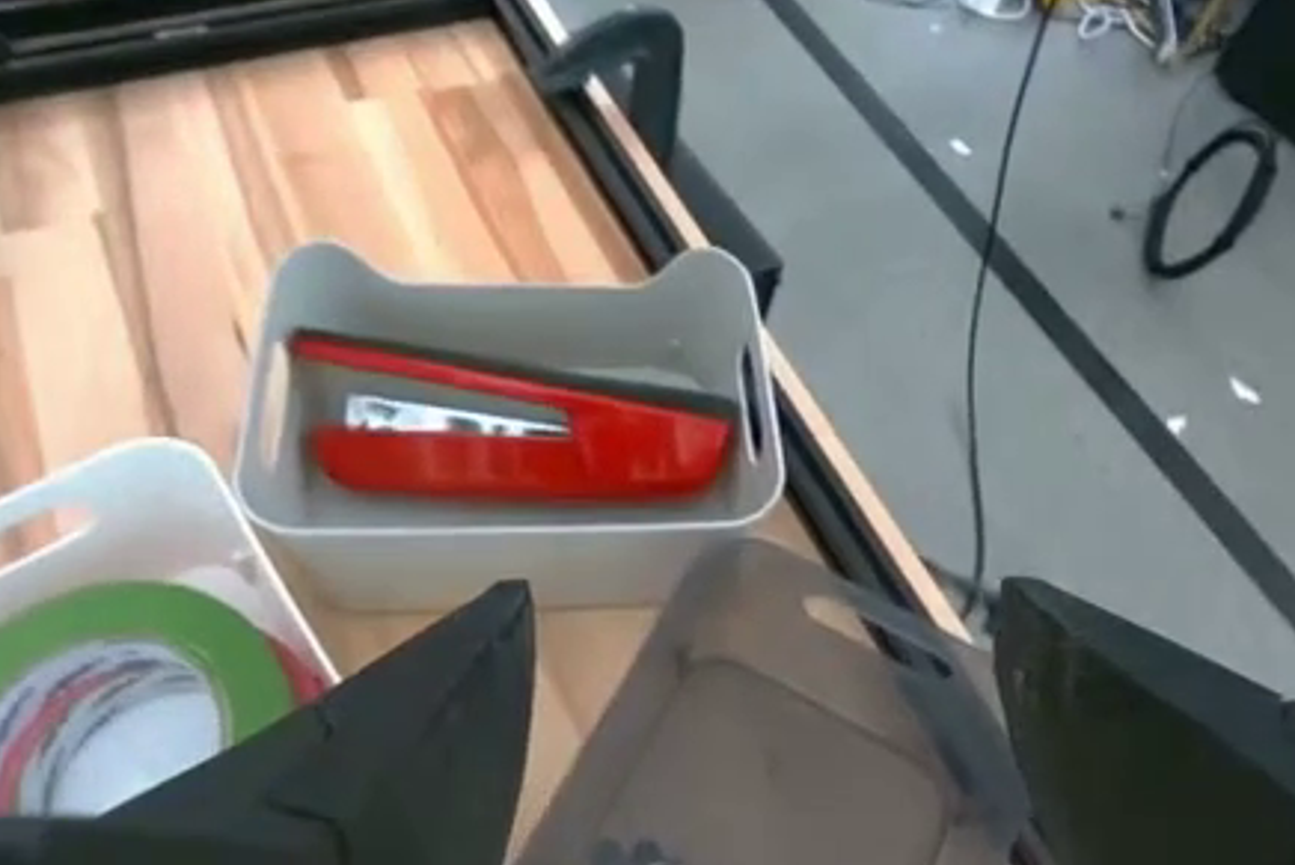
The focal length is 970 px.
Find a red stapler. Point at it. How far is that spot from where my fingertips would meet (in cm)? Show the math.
Where the fingertips would meet: at (779, 617), depth ≈ 10.9 cm
Red stapler: at (458, 423), depth ≈ 39.6 cm
Ahead = object depth - fingertip depth = 39.6 - 10.9 = 28.7 cm
Right of the fingertips ≈ -10.4 cm
Down from the fingertips ≈ -3.1 cm
Distance = √(ahead² + right² + down²) = √(28.7² + (-10.4)² + (-3.1)²) = 30.7 cm
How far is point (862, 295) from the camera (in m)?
1.71
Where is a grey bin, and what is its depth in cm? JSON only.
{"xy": [399, 554], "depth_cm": 33.9}
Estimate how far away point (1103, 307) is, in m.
1.76
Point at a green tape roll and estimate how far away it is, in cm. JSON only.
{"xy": [167, 613], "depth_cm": 32.7}
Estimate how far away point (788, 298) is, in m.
1.68
